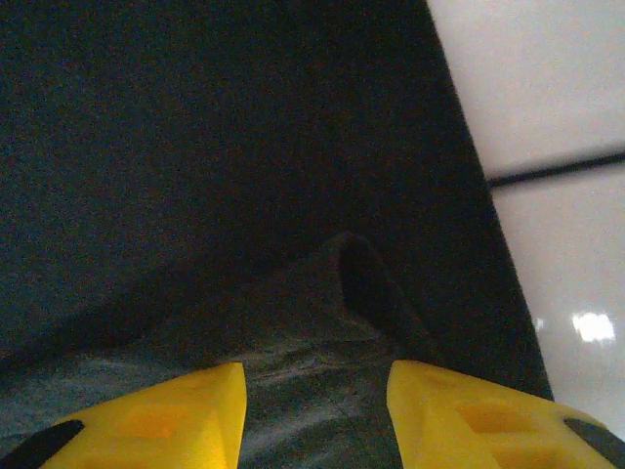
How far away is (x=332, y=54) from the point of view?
8.1 cm

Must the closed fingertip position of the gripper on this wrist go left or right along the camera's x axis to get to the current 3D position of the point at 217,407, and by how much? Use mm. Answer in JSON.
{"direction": "left", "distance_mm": 19}

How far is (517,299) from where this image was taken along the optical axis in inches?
3.22

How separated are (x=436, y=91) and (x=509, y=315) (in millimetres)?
50

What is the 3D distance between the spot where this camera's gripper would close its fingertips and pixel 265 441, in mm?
28

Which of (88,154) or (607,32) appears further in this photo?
(88,154)

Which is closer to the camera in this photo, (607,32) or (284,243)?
(607,32)

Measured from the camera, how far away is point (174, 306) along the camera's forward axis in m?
0.104

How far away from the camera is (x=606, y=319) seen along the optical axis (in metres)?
0.078

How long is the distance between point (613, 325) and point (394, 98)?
0.211ft

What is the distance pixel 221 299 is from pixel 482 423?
6.5 centimetres

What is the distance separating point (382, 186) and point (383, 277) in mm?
21

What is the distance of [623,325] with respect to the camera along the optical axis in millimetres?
77

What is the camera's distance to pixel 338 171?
0.087 meters

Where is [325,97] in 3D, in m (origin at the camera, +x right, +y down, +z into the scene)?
(0.003, -0.031, 0.083)

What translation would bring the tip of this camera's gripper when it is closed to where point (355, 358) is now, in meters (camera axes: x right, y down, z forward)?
(0.009, -0.005, 0.003)

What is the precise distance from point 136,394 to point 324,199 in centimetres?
5.6

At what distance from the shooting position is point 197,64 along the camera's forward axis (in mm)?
86

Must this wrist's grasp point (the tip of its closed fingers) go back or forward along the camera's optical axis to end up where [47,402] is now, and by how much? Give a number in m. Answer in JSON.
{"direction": "forward", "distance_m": 0.023}

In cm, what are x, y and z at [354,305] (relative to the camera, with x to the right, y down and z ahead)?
(1.0, 1.6, 9.3)

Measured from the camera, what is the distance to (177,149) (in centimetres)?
9.2

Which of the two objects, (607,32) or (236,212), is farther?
(236,212)

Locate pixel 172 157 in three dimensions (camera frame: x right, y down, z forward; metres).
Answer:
(-0.034, -0.020, 0.093)

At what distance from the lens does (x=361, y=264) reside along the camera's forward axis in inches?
3.58

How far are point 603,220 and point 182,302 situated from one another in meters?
0.098
